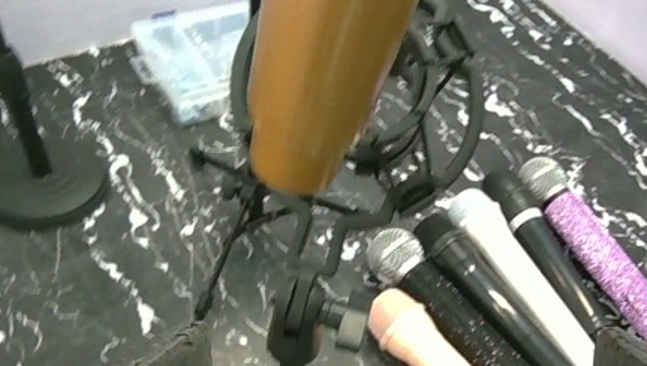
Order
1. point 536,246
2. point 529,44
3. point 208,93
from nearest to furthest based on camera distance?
1. point 536,246
2. point 208,93
3. point 529,44

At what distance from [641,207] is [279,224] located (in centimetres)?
41.3

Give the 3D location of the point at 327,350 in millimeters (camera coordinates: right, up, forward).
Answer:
(4, -145, 556)

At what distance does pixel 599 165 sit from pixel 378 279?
1.090 ft

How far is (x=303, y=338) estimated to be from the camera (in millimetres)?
233

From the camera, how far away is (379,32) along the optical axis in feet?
0.487

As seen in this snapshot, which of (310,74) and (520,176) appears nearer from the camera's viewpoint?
(310,74)

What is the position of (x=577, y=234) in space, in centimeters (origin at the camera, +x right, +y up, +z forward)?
(25.8, -5.1, 62.8)

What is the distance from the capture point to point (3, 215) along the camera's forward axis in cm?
61.6

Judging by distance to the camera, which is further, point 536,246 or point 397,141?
point 536,246

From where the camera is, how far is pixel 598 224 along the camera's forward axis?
24.89 inches

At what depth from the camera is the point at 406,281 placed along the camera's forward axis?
22.47 inches

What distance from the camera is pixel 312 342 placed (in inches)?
9.23

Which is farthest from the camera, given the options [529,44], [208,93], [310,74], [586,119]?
[529,44]

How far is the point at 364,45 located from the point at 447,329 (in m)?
0.436

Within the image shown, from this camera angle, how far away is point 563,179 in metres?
0.665

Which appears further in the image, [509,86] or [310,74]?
[509,86]

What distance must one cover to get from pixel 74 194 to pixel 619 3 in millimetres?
759

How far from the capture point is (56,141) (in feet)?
2.244

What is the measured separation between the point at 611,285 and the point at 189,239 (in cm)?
40.9

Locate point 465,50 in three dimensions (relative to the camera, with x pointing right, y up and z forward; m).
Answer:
(0.055, 0.051, 0.252)

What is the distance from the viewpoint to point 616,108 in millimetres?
826

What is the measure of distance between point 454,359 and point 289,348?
319 millimetres
